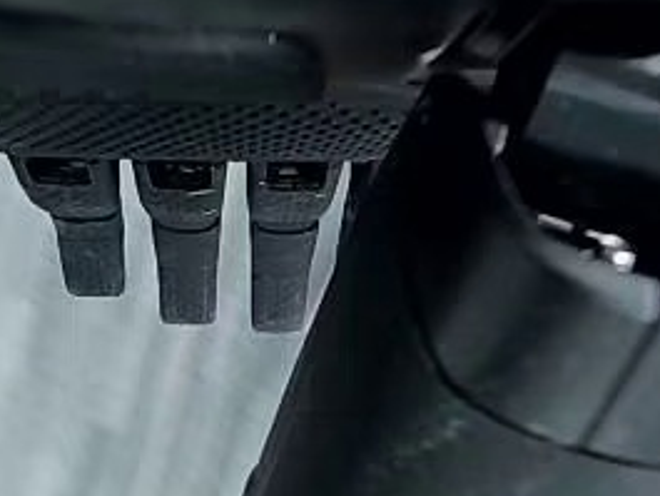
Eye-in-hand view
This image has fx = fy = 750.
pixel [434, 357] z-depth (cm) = 6.0
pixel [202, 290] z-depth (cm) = 17.5
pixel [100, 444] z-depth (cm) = 69.2
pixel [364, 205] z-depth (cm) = 6.9
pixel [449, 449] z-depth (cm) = 6.2
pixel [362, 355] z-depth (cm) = 6.5
